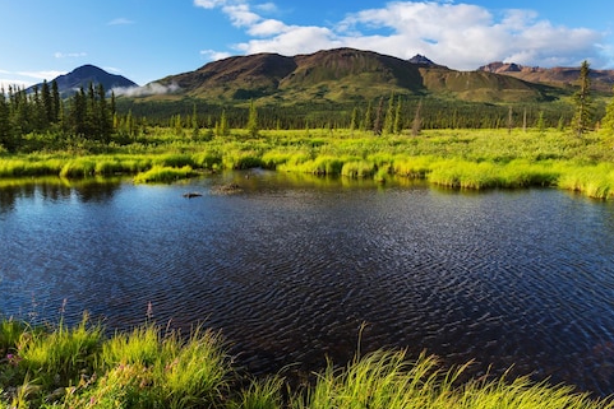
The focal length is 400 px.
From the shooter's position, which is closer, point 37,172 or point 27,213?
point 27,213

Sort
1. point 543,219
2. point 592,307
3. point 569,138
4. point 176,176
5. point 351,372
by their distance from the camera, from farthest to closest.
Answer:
point 569,138, point 176,176, point 543,219, point 592,307, point 351,372

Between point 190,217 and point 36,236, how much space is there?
7410mm

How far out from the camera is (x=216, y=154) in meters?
54.7

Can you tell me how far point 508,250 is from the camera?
1793 cm

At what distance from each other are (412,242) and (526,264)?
4978 millimetres

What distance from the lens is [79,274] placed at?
15075 mm

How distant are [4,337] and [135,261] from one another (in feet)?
25.2

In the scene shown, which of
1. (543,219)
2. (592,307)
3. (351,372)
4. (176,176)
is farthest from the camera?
(176,176)

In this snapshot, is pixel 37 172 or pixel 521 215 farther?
pixel 37 172

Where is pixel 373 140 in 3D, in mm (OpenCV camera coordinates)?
(13026, -12507, 77575)

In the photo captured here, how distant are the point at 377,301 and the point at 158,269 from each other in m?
8.24

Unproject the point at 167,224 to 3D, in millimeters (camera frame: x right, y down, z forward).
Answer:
(-7521, 1071, 22435)

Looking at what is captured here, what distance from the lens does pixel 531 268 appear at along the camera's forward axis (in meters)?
15.7

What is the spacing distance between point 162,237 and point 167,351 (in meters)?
12.4

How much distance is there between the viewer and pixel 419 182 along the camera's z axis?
3884cm

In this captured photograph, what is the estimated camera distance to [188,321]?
11569 mm

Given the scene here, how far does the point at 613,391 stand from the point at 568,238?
1292 cm

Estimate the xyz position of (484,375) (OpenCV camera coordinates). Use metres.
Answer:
(4.02, 3.85, 9.17)

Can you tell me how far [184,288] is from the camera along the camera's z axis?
1385 cm

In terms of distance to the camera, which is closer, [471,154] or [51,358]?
[51,358]

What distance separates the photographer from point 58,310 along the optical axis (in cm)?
1213

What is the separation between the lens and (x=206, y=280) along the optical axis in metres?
14.5
